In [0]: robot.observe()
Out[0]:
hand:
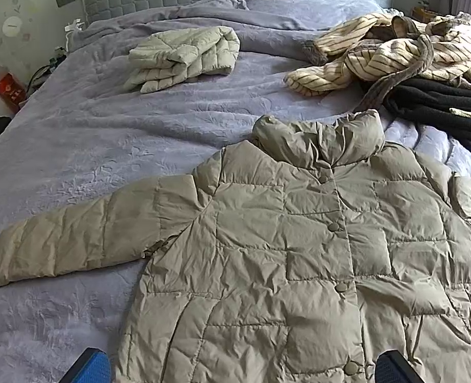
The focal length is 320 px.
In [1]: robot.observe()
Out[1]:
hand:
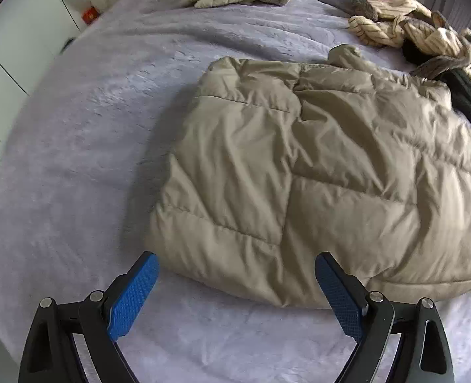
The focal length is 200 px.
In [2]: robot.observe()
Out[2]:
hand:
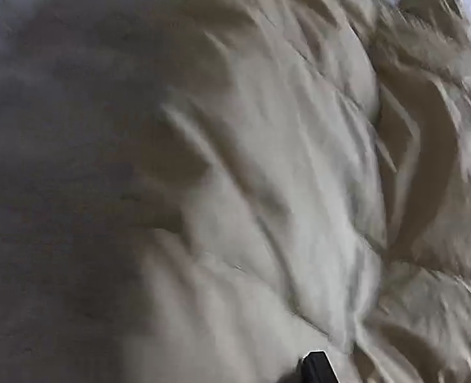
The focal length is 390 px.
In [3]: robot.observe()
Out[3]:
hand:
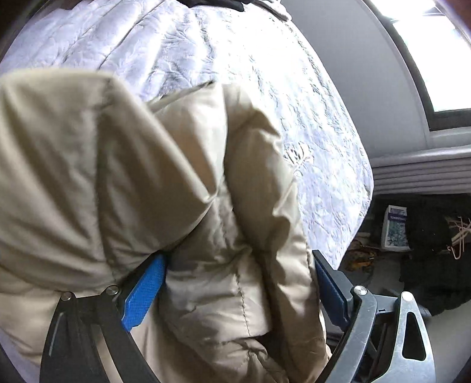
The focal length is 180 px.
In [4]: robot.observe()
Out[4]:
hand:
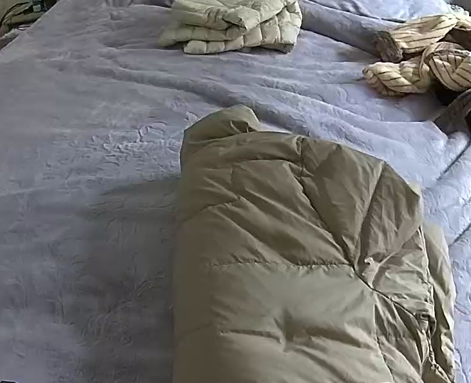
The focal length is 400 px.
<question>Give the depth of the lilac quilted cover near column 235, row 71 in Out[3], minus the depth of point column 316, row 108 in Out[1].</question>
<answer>6.2 centimeters</answer>
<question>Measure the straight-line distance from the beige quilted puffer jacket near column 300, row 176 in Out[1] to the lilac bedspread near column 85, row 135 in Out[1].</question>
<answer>Around 31.3 centimeters</answer>
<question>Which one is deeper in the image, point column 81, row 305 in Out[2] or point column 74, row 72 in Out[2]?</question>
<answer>Point column 74, row 72 in Out[2]</answer>
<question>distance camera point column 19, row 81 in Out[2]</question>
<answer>Around 18.4 centimeters</answer>
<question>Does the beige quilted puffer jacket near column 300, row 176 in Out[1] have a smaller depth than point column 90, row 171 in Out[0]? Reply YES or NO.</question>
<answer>YES</answer>
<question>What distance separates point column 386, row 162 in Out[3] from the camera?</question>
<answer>Around 77.7 centimeters</answer>
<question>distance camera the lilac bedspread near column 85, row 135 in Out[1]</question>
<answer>Around 25.0 centimeters</answer>
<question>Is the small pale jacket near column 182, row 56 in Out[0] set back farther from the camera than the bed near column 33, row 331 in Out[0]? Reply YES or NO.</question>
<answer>YES</answer>
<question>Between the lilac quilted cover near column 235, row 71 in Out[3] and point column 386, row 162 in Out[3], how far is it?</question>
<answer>Around 100.8 centimeters</answer>
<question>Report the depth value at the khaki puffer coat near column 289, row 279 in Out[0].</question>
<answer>Around 36.4 centimeters</answer>
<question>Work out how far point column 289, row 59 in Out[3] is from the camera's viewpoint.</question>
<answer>Around 34.9 centimeters</answer>
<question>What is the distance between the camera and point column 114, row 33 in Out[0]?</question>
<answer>Around 121.6 centimeters</answer>
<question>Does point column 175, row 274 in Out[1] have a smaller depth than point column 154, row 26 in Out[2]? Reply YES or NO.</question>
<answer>YES</answer>
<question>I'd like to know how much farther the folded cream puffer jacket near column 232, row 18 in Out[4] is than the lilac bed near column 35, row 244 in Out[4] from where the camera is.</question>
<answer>Around 43.0 centimeters</answer>
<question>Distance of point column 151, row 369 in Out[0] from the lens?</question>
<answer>Around 29.4 centimeters</answer>
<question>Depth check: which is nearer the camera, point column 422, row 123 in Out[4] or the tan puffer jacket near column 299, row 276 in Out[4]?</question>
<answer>The tan puffer jacket near column 299, row 276 in Out[4]</answer>
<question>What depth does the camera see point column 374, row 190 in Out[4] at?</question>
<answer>Around 40.2 centimeters</answer>
